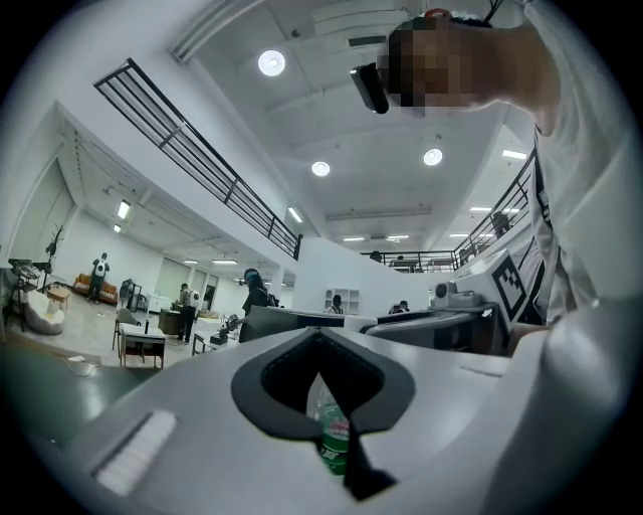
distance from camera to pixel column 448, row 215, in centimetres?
564cm.
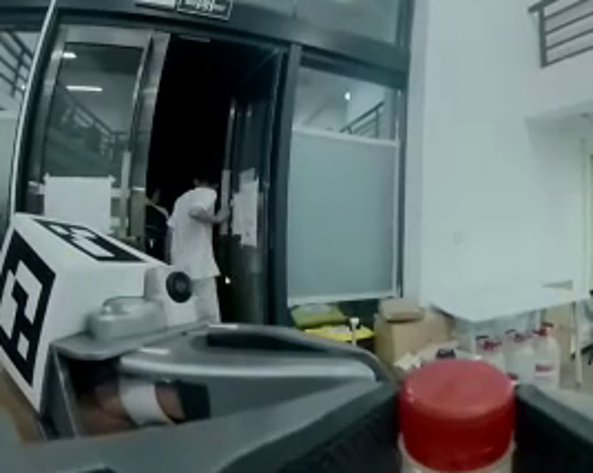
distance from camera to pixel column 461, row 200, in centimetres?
240cm.
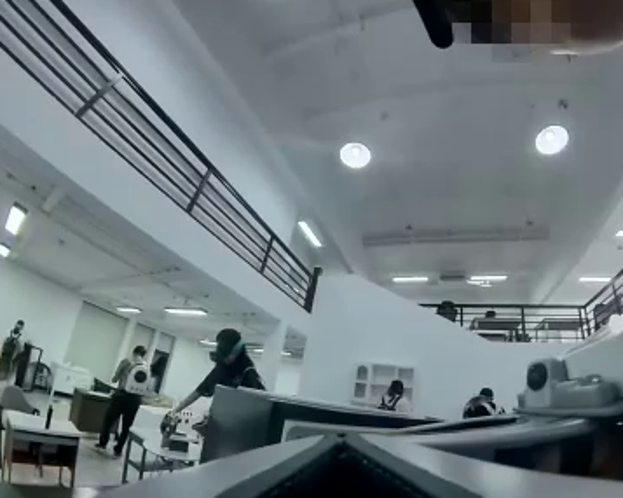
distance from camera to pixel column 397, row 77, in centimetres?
405cm.
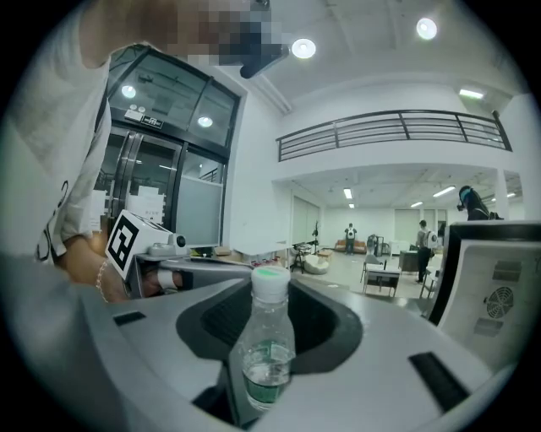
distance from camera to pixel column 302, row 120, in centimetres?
311cm.
